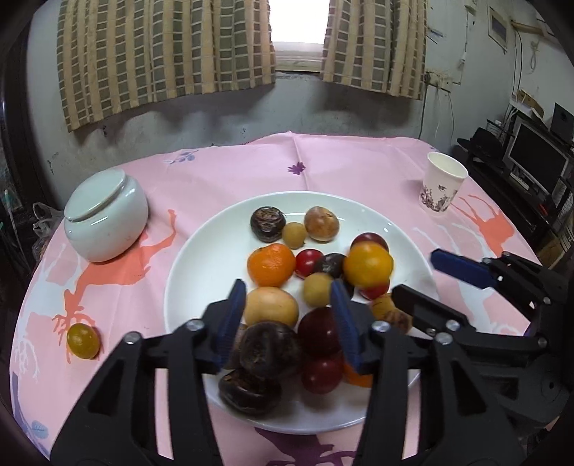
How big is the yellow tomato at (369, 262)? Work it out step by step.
Physical size ≈ 3.8 cm
Edges: (357, 287), (379, 244)
Size in pixels = sqrt((379 - 357)^2 + (287 - 244)^2) = 48 px
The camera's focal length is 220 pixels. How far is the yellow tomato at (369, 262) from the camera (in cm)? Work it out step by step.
Distance = focal length * physical size / size in pixels = 220 * 3.8 / 48 = 17.4 cm
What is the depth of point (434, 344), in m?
0.061
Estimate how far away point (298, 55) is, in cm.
67.0
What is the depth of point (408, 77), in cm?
60.2
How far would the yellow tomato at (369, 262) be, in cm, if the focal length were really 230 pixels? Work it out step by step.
Distance = focal length * physical size / size in pixels = 230 * 3.8 / 48 = 18.2 cm
